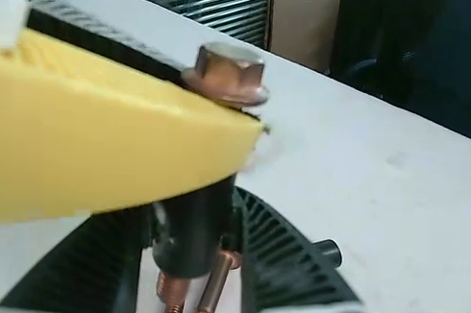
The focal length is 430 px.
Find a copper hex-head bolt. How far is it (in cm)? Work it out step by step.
Location: (227, 74)
Edges: (195, 63), (263, 85)
Apparent span = sqrt((263 - 195)^2 + (85 - 63)^2) = 71 px
Physical span: about 1.6 cm
Distance from the camera = focal length * physical span / apparent span = 430 * 1.6 / 71 = 9.7 cm
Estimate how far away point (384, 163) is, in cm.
37.5
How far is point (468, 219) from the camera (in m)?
0.329
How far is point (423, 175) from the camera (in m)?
0.369
